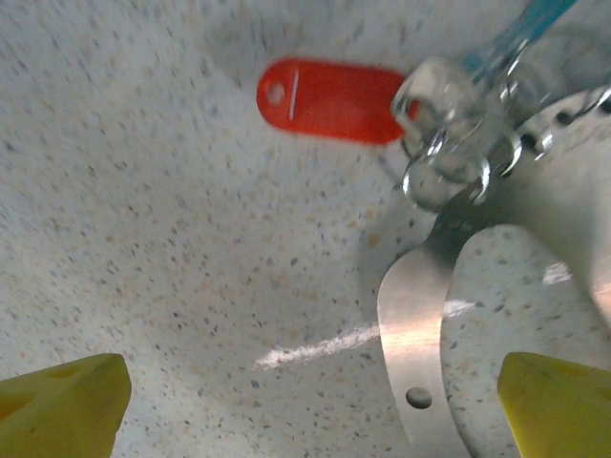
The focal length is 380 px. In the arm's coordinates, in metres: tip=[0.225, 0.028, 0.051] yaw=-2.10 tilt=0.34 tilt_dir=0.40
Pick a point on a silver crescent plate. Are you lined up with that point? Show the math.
Silver crescent plate: pixel (557, 196)
Going straight down, the gripper lands at: (344, 300)
Offset right in the picture: about 0.060 m
Offset up in the picture: about 0.040 m
Picture right, in the arm's axes = (cos(yaw), sin(yaw)) = (cos(-2.10), sin(-2.10)) = (-0.505, -0.863)
Picture up, in the arm's axes = (-sin(yaw), cos(yaw)) = (0.863, -0.505)
Move = offset right * picture right + offset up * picture up = 0.060 * (-0.505, -0.863) + 0.040 * (0.863, -0.505) = (0.004, -0.072) m
Target = tip + move = (0.225, 0.028) + (0.004, -0.072) = (0.229, -0.044) m
Length of the move = sqrt(0.004^2 + (-0.072)^2) = 0.072 m
Lined up (within 0.02 m)? 0.072 >= 0.02, so no
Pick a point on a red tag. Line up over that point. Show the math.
Red tag: pixel (336, 100)
Going straight down, the gripper lands at: (344, 300)
Offset right in the picture: about -0.004 m
Offset up in the picture: about 0.067 m
Picture right, in the arm's axes = (cos(yaw), sin(yaw)) = (cos(-2.10), sin(-2.10)) = (-0.505, -0.863)
Picture up, in the arm's axes = (-sin(yaw), cos(yaw)) = (0.863, -0.505)
Move = offset right * picture right + offset up * picture up = -0.004 * (-0.505, -0.863) + 0.067 * (0.863, -0.505) = (0.060, -0.030) m
Target = tip + move = (0.225, 0.028) + (0.060, -0.030) = (0.285, -0.002) m
Length of the move = sqrt(0.060^2 + (-0.030)^2) = 0.067 m
Lined up to begin with (within 0.02 m)? 0.067 >= 0.02, so no
